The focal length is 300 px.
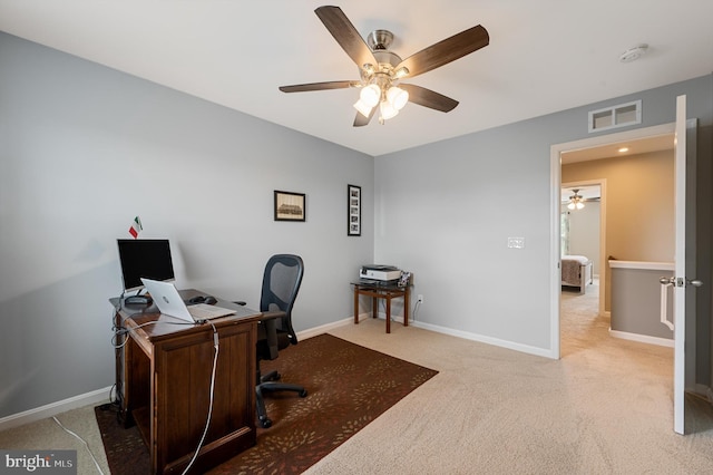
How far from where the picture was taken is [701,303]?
2324 mm

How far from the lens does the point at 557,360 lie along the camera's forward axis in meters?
2.93

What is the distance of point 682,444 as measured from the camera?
68.2 inches

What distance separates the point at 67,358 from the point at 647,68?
15.2 feet

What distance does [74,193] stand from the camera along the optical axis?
6.86 ft

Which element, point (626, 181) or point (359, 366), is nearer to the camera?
point (359, 366)

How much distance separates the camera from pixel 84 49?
6.64ft

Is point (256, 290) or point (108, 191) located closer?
point (108, 191)

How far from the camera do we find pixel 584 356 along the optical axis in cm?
303

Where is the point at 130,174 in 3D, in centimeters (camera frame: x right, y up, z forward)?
(-176, 49, 233)

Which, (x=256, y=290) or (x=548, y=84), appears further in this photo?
(x=256, y=290)

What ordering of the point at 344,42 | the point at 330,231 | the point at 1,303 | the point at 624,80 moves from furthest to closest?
1. the point at 330,231
2. the point at 624,80
3. the point at 1,303
4. the point at 344,42

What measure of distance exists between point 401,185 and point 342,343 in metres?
2.29

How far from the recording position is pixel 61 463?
1.58 meters

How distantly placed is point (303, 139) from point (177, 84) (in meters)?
1.40

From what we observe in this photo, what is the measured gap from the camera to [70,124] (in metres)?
2.09

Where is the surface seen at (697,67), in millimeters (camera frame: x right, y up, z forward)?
(2489, 1239, 2176)

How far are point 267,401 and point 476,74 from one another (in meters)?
2.91

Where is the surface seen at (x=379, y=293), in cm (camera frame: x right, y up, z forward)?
(30, -73, 388)

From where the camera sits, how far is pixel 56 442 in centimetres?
176

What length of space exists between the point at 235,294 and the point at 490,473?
8.13 feet

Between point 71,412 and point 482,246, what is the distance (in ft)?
12.8

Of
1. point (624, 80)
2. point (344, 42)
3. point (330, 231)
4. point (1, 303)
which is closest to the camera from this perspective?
point (344, 42)
